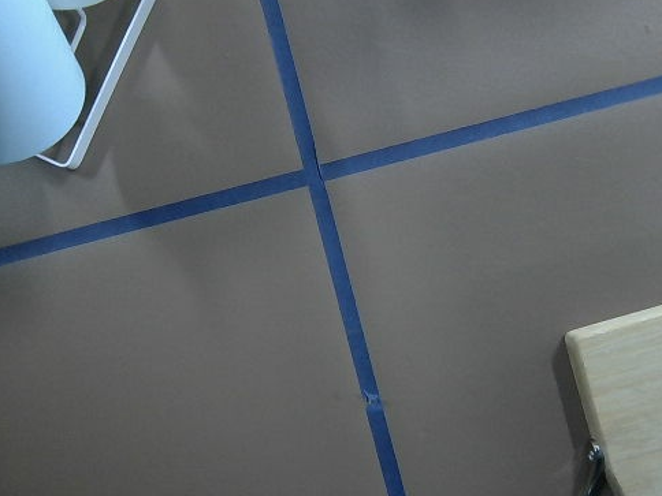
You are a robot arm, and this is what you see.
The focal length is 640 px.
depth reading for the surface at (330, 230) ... 0.370 m.
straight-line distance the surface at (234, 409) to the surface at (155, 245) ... 0.106 m.
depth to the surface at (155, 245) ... 0.369 m.
